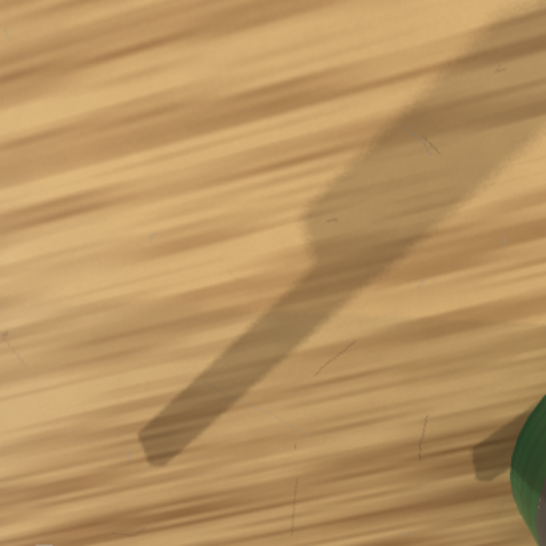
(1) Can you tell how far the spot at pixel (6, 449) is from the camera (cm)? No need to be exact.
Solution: 14 cm
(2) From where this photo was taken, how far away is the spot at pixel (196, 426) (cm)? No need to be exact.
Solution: 14 cm
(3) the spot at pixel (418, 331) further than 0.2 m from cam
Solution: no
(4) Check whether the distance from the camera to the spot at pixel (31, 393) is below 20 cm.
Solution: yes
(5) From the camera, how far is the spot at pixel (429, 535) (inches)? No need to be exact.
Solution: 6 in
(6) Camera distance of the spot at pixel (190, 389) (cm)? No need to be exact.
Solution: 14 cm
